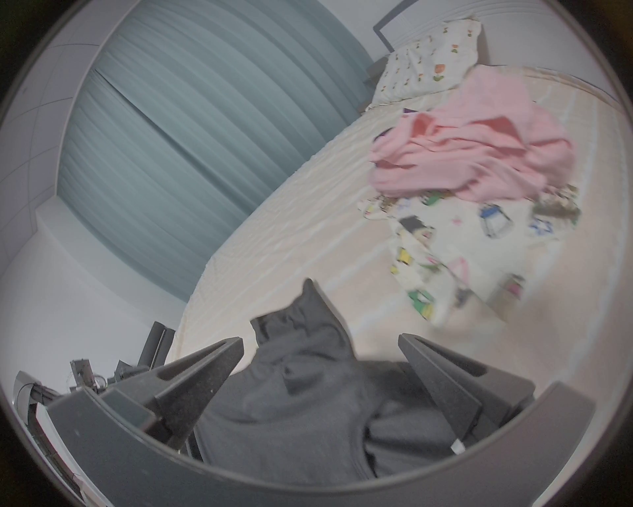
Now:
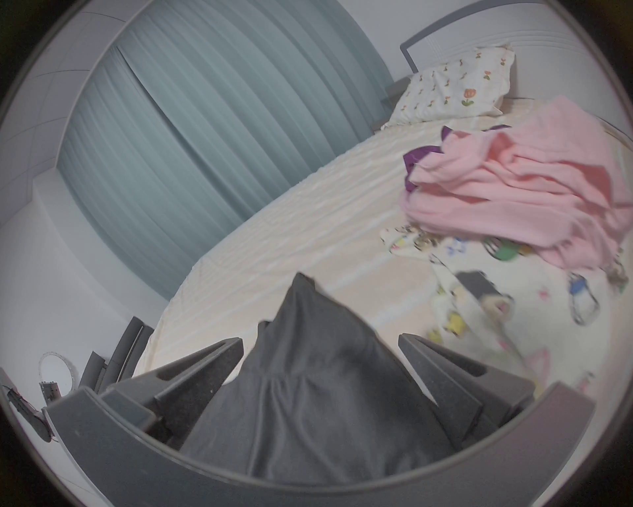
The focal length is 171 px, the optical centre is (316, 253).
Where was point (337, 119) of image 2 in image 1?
[323, 106]
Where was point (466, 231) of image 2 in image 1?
[407, 190]
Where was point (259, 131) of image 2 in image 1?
[250, 128]
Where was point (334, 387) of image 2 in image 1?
[326, 314]
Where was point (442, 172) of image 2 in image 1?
[382, 151]
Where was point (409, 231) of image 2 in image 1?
[378, 199]
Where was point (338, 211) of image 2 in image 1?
[327, 192]
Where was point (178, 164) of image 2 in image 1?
[178, 171]
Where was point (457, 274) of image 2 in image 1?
[400, 221]
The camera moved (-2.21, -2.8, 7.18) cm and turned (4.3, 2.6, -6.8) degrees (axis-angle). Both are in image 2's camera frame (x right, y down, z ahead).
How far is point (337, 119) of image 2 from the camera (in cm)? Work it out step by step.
Match in image 1: (323, 106)
Lens distortion: too large to triangulate
Depth ≈ 104.0 cm
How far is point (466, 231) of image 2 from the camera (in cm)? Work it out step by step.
Match in image 1: (407, 190)
Lens distortion: too large to triangulate
Depth ≈ 11.5 cm
